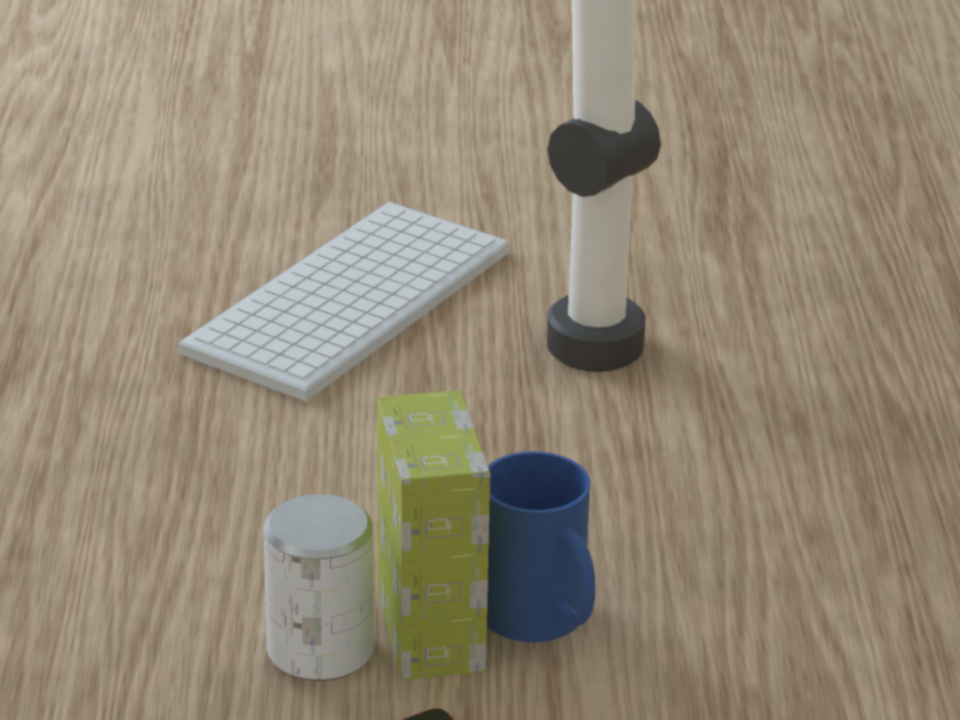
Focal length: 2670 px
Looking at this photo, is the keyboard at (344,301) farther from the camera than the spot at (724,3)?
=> Nope.
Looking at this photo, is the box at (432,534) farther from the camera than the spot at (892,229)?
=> Nope.
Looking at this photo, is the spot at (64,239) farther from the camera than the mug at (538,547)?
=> Yep.
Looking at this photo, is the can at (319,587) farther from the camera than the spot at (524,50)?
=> Nope.
